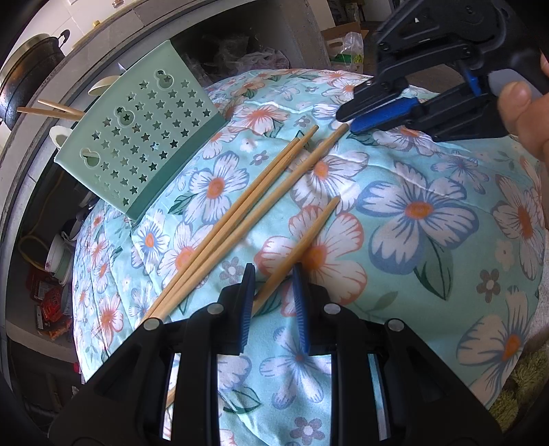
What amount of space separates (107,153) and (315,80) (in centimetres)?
27.9

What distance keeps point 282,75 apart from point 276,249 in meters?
0.305

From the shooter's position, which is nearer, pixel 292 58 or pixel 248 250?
pixel 248 250

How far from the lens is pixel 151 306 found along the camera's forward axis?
0.453ft

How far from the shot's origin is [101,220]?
27.9 cm

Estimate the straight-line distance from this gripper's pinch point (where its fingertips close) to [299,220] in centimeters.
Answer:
3.7

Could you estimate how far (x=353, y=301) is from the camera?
0.303 ft

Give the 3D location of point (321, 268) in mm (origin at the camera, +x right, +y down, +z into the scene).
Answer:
(25, 27, 110)

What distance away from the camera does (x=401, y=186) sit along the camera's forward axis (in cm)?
11.5

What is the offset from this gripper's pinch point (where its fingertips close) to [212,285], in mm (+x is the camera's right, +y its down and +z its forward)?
(-42, 10, 1)

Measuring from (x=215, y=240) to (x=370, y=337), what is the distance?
11.6 cm

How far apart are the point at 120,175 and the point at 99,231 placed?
6.00 inches

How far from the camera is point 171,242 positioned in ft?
0.559

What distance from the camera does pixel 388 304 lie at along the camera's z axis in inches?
3.33

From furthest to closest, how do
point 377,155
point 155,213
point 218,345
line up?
point 155,213 → point 377,155 → point 218,345

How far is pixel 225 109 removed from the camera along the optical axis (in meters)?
0.271

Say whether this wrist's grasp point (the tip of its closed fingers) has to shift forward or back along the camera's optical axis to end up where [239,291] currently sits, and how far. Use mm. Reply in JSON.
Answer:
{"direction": "back", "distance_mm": 36}

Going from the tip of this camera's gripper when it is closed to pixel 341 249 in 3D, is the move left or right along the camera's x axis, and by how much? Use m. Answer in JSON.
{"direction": "right", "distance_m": 0.036}

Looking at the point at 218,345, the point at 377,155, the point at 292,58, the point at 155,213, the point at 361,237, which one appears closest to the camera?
the point at 218,345

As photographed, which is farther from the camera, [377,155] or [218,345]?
[377,155]

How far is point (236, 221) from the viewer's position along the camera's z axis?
0.148 metres

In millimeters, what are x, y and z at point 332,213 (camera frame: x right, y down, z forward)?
(34, -3, 124)

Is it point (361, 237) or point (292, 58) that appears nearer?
point (361, 237)

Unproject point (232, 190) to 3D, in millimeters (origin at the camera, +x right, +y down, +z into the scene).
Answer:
(-35, -23, 168)

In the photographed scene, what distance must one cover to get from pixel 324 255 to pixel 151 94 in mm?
234

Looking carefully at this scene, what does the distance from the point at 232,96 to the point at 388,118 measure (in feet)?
0.827

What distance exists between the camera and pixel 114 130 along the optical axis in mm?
164
